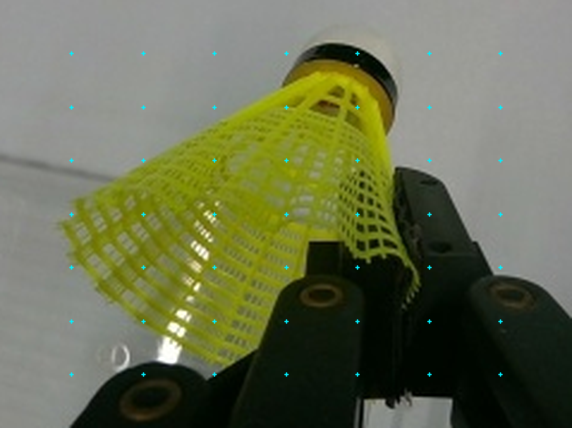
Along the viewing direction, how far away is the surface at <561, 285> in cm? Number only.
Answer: 23.6
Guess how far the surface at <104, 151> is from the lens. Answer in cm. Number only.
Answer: 28.9
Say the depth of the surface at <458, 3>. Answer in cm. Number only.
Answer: 26.5
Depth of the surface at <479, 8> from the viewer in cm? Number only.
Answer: 26.3
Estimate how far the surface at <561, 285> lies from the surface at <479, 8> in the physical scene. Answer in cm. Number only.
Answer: 14.9
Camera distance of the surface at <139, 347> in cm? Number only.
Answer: 26.9
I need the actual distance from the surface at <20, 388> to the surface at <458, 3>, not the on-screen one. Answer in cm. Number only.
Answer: 30.1
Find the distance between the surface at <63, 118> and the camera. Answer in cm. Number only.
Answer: 29.6
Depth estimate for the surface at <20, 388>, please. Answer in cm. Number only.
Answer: 27.8
